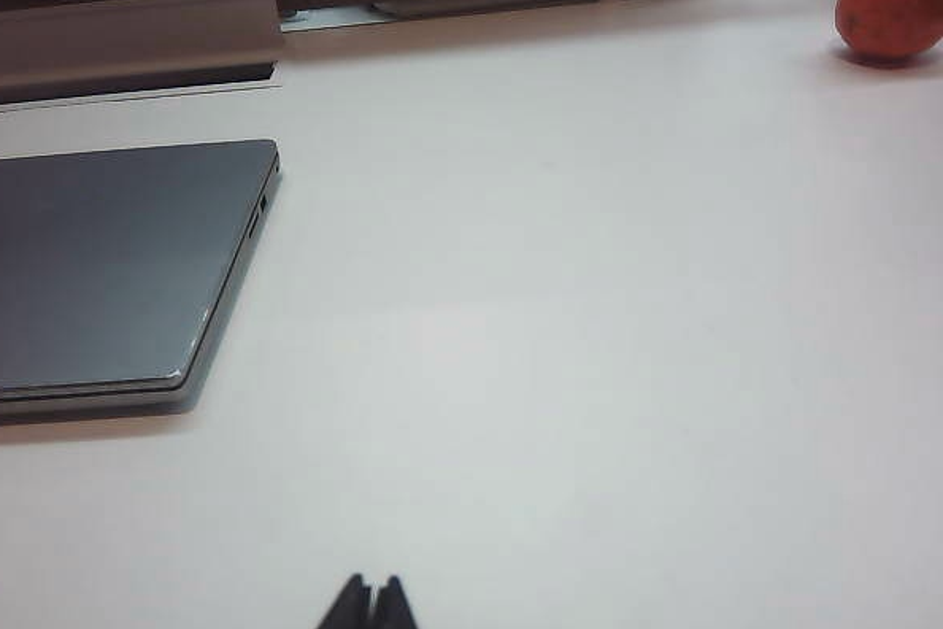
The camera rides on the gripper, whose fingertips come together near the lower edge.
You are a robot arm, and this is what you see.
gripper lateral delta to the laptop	Left: 17 centimetres
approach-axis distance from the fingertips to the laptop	25 centimetres
